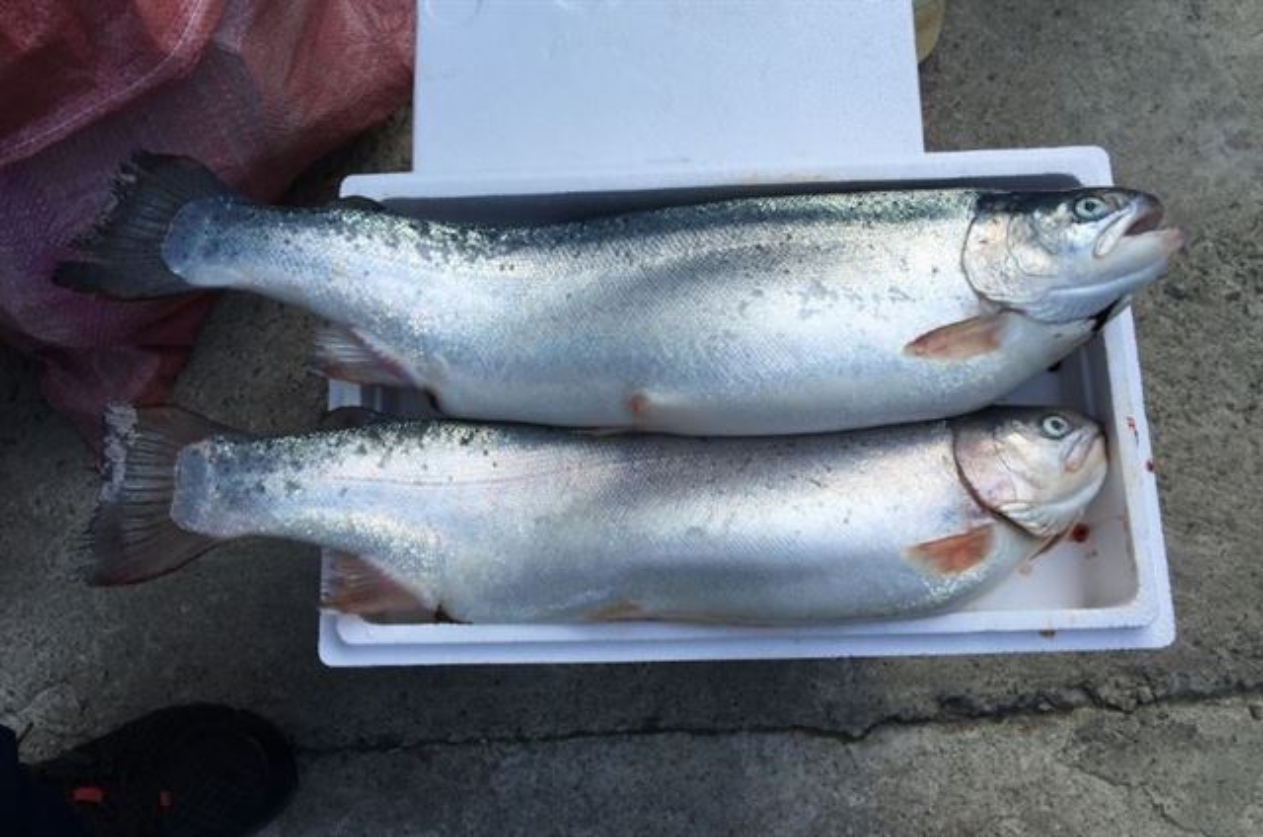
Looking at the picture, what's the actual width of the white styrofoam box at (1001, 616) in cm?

31.7

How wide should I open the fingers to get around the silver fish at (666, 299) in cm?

13.5

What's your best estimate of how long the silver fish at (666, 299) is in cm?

69.6

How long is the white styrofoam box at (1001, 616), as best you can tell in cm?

53.8

